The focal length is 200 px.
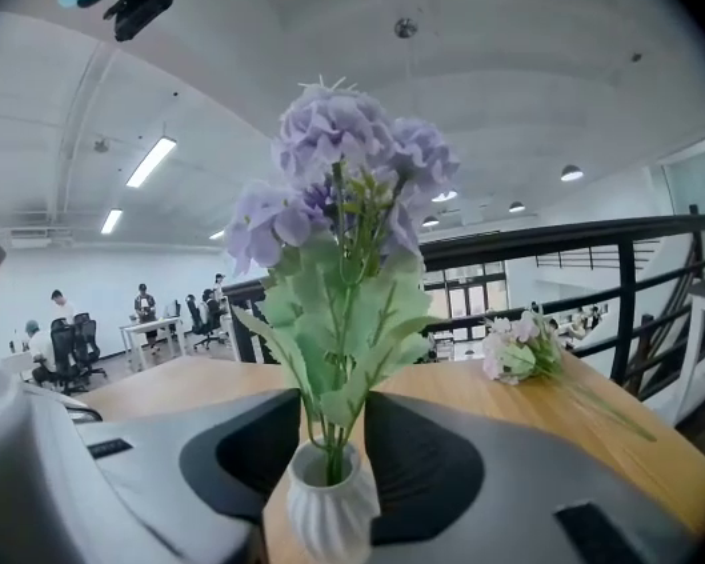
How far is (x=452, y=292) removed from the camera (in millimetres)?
5467

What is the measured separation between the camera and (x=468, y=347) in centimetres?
429.1

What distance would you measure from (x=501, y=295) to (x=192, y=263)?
30.147 ft

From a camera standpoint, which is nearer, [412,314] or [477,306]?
[412,314]

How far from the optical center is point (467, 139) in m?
3.385

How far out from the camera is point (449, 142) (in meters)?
3.476

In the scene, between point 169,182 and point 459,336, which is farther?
point 459,336

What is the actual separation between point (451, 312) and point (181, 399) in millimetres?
5995

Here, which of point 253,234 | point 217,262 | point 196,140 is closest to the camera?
point 253,234

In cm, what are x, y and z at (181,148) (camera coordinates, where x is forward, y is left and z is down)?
(228.2, 274.1, -223.6)

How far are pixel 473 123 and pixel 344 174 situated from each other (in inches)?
184.16

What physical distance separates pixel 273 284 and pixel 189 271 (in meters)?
6.908

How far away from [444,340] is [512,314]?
4.937 metres

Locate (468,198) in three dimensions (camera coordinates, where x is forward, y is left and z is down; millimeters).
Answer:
(4739, -3063, -2205)

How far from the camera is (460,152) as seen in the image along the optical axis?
3.804 meters

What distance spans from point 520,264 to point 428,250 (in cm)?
627.7

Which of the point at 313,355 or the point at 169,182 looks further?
the point at 169,182

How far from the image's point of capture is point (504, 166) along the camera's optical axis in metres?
4.096

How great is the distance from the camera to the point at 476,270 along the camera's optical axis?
17.732ft

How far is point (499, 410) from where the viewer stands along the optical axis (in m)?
0.216

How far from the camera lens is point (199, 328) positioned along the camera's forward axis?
3.575 m

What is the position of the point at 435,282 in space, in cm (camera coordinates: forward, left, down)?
(570.3, -242.4, -0.7)

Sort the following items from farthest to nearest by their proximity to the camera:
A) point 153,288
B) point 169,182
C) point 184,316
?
point 184,316 → point 153,288 → point 169,182
